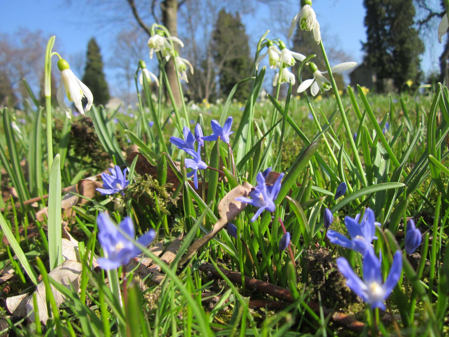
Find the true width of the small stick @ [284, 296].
0.7 cm
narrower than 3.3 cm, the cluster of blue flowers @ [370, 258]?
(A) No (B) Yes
A
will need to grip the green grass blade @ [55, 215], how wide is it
0.9 cm
